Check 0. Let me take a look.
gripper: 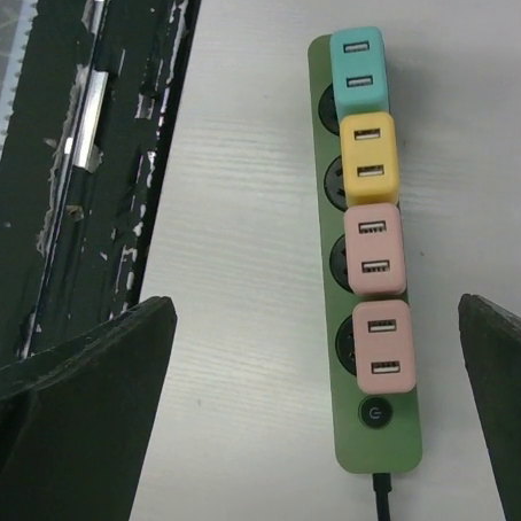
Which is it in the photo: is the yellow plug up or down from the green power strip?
up
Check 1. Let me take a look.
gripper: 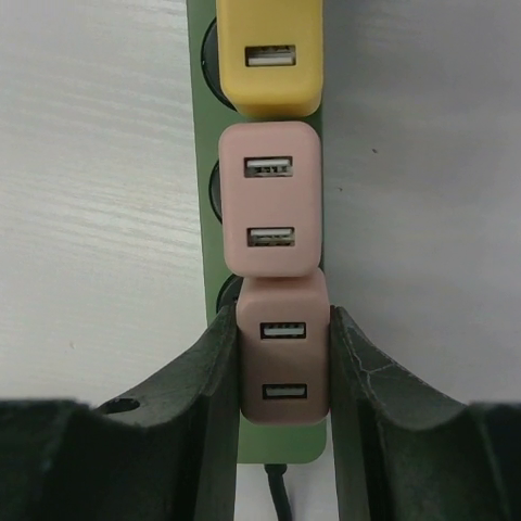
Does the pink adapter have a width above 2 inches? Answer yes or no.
No
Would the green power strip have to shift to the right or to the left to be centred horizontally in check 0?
left
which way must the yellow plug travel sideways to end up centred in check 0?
left
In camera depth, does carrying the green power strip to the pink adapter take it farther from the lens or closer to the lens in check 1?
closer
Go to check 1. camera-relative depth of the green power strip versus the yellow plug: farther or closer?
farther
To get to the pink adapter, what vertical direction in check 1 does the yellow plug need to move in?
down
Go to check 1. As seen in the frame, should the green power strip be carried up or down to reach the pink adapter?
up
